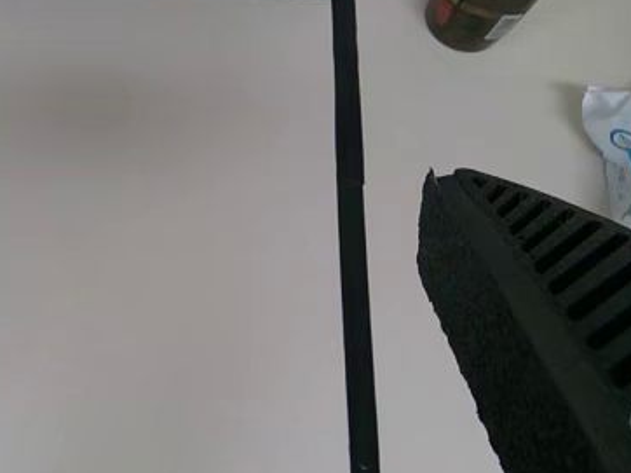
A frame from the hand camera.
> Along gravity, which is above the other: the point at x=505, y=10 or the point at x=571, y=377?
the point at x=571, y=377
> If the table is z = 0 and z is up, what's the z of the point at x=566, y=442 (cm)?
36.3 centimetres
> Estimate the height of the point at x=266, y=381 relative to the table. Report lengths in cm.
0.0 centimetres
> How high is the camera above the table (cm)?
43.3 centimetres
